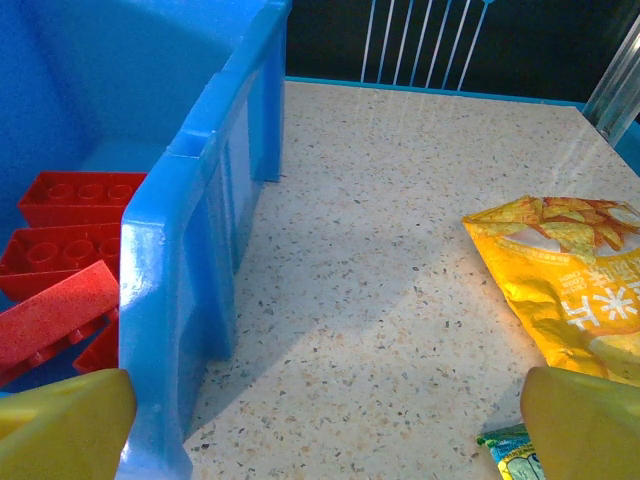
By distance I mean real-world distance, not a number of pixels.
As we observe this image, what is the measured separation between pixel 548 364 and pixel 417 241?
99 millimetres

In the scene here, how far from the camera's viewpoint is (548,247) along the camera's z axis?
216 mm

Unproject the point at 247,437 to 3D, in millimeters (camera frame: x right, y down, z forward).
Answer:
(-31, 80, 161)

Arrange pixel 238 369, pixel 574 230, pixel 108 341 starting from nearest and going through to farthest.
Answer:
pixel 108 341 → pixel 238 369 → pixel 574 230

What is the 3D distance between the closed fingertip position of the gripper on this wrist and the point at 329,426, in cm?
8.5

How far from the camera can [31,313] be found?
0.14 m

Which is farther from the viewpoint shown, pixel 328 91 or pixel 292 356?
pixel 328 91

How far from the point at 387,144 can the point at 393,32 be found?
154 millimetres

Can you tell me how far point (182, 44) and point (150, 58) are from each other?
0.078 ft

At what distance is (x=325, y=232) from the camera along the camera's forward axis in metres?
0.25

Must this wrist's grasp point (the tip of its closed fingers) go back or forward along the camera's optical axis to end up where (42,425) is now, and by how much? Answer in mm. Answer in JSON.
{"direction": "back", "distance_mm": 28}

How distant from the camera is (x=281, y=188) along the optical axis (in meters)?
0.28

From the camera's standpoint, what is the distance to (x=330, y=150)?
1.033 ft

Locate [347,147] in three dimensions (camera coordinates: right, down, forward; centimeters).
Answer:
(2.1, -7.9, 32.0)

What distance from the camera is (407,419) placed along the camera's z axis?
171 millimetres

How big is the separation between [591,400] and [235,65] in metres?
0.15

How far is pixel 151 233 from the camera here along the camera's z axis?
8.6cm

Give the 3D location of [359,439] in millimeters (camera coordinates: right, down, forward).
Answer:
(16, 82, 164)

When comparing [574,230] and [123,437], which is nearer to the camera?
[123,437]

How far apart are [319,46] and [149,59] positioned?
219mm

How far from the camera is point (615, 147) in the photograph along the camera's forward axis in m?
0.43

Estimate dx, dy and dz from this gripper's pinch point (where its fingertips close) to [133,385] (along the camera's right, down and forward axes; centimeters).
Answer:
(-4.7, 0.0, 0.1)

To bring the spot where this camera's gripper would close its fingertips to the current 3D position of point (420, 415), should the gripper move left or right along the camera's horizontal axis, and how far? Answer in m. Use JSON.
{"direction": "right", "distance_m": 0.043}

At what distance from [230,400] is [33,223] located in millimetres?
146

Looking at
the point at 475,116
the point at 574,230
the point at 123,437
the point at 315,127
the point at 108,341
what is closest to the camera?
the point at 123,437

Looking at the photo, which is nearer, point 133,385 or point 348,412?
point 133,385

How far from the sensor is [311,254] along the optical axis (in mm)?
234
